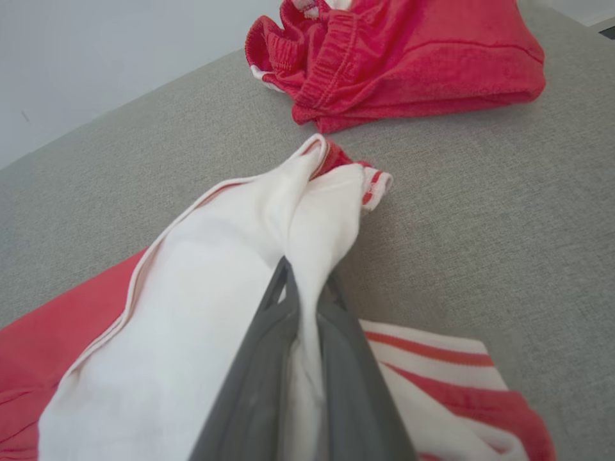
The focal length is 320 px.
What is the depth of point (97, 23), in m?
0.40
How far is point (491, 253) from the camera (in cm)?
15.0
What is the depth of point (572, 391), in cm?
11.9
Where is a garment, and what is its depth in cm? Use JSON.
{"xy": [395, 58], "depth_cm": 17.5}
